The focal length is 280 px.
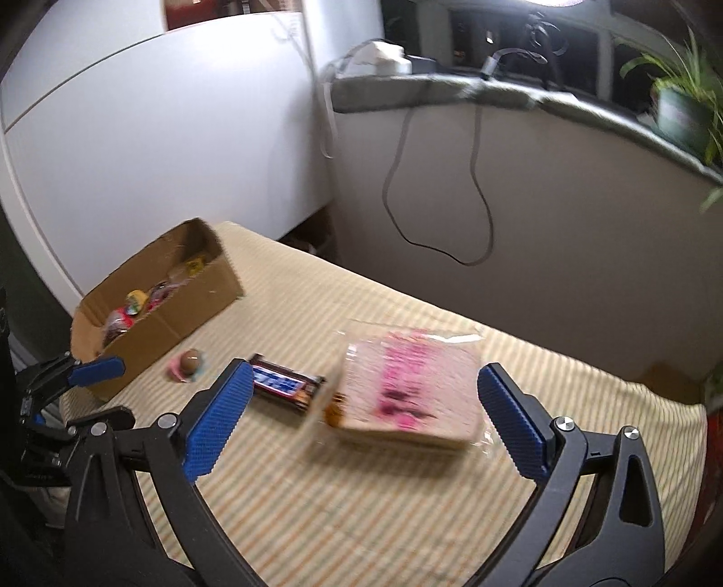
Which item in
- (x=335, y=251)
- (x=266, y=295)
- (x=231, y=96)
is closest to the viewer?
(x=266, y=295)

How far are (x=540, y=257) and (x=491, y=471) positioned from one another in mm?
441

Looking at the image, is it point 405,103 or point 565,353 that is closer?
point 405,103

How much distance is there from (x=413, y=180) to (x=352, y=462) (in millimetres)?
495

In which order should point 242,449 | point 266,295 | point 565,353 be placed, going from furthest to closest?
point 565,353
point 266,295
point 242,449

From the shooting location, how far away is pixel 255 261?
362mm

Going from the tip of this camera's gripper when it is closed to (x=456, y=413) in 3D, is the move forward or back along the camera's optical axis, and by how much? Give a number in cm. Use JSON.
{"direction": "forward", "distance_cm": 3.7}

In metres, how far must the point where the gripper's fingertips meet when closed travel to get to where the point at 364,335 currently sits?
0.078

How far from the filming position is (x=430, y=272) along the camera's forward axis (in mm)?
655

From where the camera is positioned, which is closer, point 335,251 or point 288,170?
point 288,170

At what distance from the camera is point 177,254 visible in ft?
1.208

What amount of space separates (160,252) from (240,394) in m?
0.379

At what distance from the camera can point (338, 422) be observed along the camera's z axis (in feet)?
0.564

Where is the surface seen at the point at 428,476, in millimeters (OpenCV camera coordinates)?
(46, 137, 161)

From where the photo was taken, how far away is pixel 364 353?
0.199 metres

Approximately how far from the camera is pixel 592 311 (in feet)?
1.431

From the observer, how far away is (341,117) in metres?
0.524

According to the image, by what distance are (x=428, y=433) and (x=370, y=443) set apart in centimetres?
4.9

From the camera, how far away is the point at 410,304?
0.910ft

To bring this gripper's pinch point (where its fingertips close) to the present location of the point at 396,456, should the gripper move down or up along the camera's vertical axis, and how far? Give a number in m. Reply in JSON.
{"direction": "down", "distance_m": 0.090}

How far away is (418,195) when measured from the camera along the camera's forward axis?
0.537 metres

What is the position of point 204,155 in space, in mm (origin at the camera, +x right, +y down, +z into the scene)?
(-285, -233, 402)

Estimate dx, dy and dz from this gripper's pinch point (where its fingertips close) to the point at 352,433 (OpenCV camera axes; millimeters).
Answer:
(-8, 66, 43)

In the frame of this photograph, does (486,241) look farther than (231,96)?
Yes

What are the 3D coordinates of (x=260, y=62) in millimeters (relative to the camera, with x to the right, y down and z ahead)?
(-203, -437, 387)

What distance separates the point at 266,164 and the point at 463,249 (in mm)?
454

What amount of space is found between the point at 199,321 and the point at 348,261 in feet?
1.922
